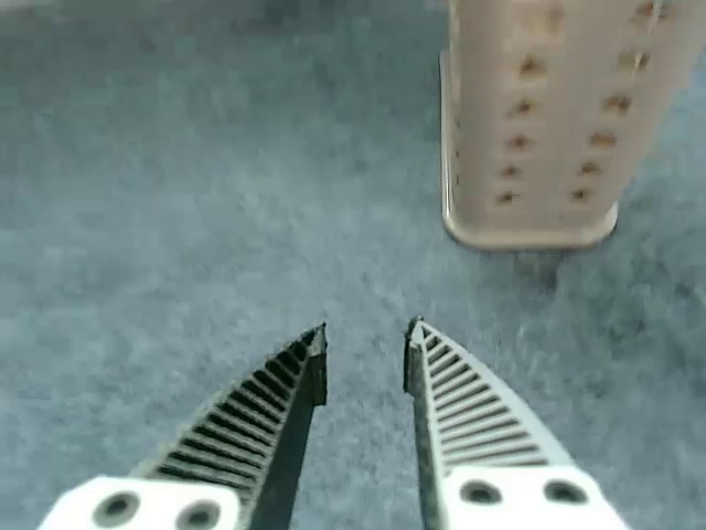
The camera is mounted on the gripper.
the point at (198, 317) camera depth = 0.224 m.
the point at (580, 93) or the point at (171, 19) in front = The point at (580, 93).
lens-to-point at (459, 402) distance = 0.096 m.
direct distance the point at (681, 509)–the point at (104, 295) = 0.245 m.
